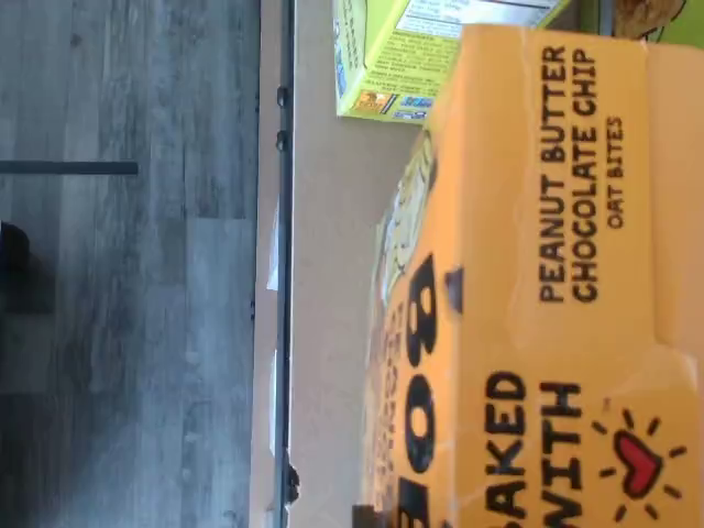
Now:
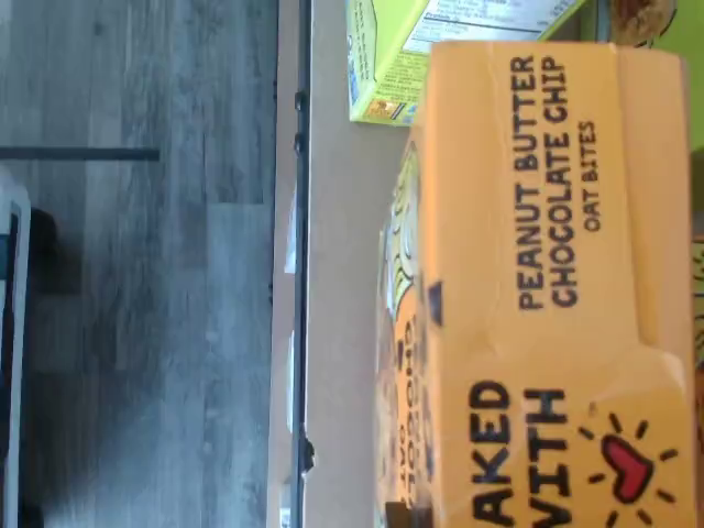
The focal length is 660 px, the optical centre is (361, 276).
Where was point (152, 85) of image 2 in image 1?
[130, 97]
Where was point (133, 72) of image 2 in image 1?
[111, 84]
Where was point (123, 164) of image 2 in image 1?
[100, 178]
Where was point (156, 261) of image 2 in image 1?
[134, 278]
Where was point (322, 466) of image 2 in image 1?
[308, 496]
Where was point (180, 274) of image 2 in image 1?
[159, 291]
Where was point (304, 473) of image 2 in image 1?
[287, 505]
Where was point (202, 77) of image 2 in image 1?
[183, 90]
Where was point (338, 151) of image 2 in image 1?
[324, 148]
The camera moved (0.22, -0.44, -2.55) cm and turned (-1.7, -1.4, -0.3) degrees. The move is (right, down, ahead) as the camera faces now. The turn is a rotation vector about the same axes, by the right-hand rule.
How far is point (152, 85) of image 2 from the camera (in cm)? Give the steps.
Same point in image 1: (130, 97)
Lens distortion: small
Corrected for the turn = (130, 97) rotated by (1.7, 1.4, 0.3) degrees = (147, 76)
Shift in y = 76 - 85 = -9 px, too small to triangulate
Depth by eye ~ 100.7 cm
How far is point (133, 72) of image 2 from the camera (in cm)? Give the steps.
Same point in image 1: (111, 84)
Lens distortion: small
Corrected for the turn = (111, 84) rotated by (1.7, 1.4, 0.3) degrees = (128, 63)
Shift in y = 63 - 72 = -9 px, too small to triangulate
Depth by eye ~ 100.7 cm
